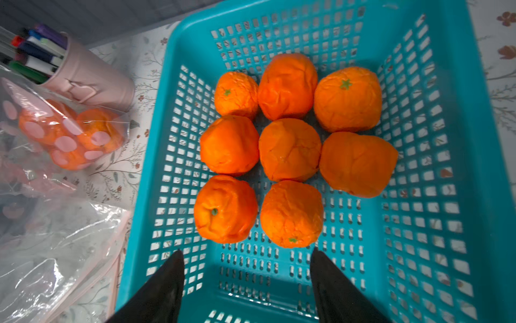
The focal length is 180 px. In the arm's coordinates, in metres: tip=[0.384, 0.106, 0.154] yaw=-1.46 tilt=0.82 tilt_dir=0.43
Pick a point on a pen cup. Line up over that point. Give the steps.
Pen cup: at (92, 81)
Where the gripper would land: (279, 242)
Offset right in the picture ≈ -0.309 m
Offset up in the picture ≈ 0.229 m
Picture right, in the arm's axes = (cos(yaw), sin(yaw)) = (cos(-1.46), sin(-1.46)) = (0.111, -0.994)
Picture up, in the arm's axes = (-sin(yaw), cos(yaw)) = (0.994, 0.111)
Move = offset right × picture right + offset up × picture up = -0.309 × (0.111, -0.994) + 0.229 × (0.994, 0.111) = (0.193, 0.333) m
Target = tip + move = (0.384, 0.106) + (0.193, 0.333) = (0.577, 0.439) m
Length of the move = √(0.193² + 0.333²) = 0.385 m
Lined up before the move (within 0.02 m)? 0.385 ≥ 0.02, so no
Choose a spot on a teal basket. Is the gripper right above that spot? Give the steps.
Teal basket: at (435, 155)
Where the gripper would land: (279, 242)
Offset right in the picture ≈ 0.119 m
Offset up in the picture ≈ 0.061 m
Picture right, in the arm's axes = (cos(yaw), sin(yaw)) = (cos(-1.46), sin(-1.46)) = (0.111, -0.994)
Picture up, in the arm's axes = (-sin(yaw), cos(yaw)) = (0.994, 0.111)
Move = offset right × picture right + offset up × picture up = 0.119 × (0.111, -0.994) + 0.061 × (0.994, 0.111) = (0.074, -0.112) m
Target = tip + move = (0.384, 0.106) + (0.074, -0.112) = (0.458, -0.006) m
Length of the move = √(0.074² + (-0.112)²) = 0.134 m
Lined up (within 0.02 m)? 0.134 ≥ 0.02, so no
